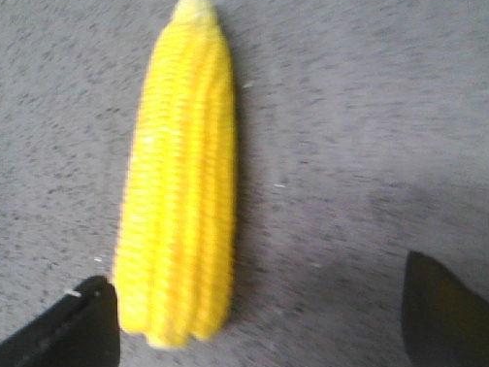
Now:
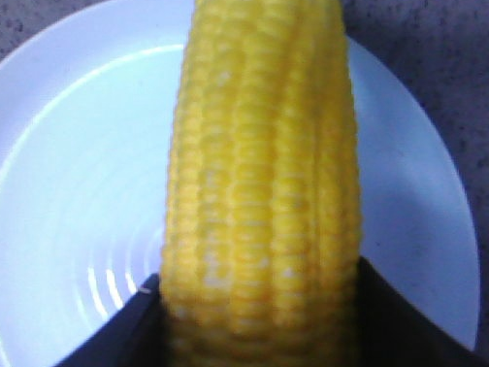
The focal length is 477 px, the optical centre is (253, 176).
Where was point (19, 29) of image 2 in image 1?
out of view
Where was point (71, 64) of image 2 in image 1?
out of view
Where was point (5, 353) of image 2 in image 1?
out of view
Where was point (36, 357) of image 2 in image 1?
out of view
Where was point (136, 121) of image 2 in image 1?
out of view
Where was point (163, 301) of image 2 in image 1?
on the gripper
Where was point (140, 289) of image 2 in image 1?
on the gripper
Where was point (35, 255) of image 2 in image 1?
out of view
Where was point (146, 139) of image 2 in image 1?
out of view
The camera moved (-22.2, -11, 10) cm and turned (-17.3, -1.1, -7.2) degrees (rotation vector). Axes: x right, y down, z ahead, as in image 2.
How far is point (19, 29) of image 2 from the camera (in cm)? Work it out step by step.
In image 1: out of view, so can't triangulate
Depth by eye ~ 18.7 cm
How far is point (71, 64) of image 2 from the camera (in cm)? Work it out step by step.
In image 1: out of view, so can't triangulate
Depth by eye ~ 17.0 cm
